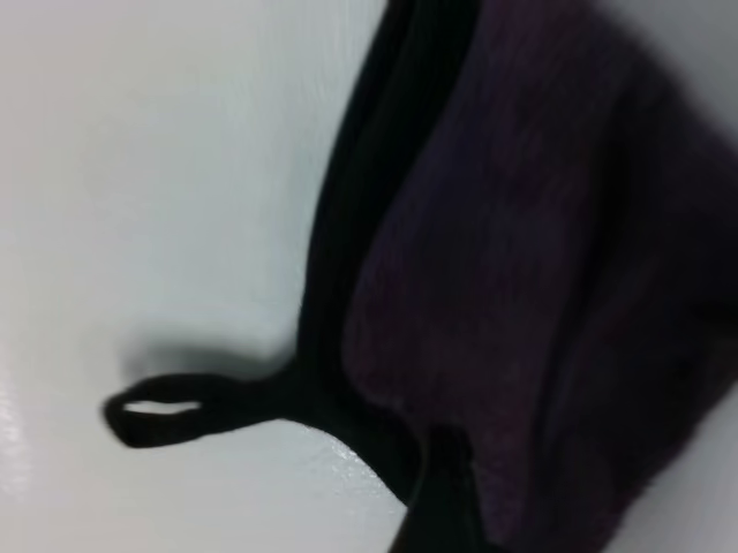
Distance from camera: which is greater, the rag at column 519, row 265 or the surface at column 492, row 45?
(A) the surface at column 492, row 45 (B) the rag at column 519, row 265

B

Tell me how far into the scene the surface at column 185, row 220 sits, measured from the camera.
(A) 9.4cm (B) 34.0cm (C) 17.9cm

C

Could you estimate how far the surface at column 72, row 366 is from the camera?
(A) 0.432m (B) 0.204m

B

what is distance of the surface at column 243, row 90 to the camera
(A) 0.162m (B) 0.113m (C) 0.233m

A

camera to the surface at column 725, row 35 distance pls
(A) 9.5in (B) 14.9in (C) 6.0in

C

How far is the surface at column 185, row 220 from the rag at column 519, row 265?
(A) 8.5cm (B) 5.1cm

A

